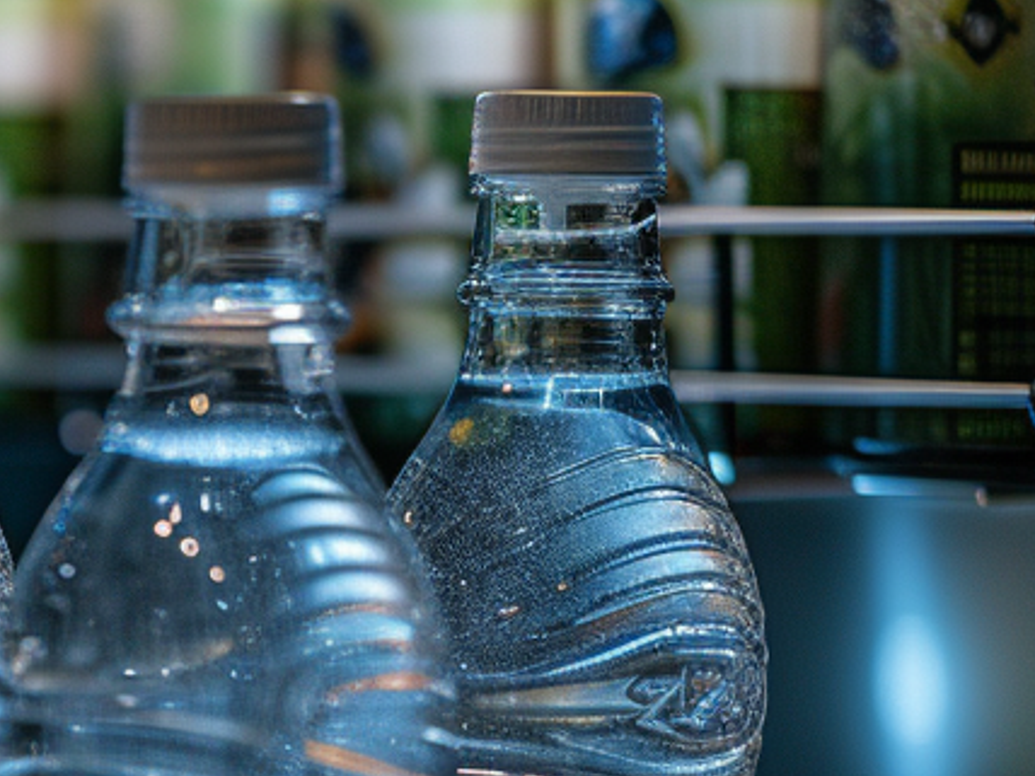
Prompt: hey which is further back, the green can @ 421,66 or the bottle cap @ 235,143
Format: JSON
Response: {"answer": "green can"}

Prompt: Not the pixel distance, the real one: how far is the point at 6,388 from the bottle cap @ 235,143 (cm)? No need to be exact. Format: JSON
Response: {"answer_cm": 40}

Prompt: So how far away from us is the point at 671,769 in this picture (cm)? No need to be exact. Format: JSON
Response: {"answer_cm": 71}

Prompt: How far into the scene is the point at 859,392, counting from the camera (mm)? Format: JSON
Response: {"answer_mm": 756}

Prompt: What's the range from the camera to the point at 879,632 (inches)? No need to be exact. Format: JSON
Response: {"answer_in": 38}

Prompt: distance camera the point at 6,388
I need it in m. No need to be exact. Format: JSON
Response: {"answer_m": 1.05}

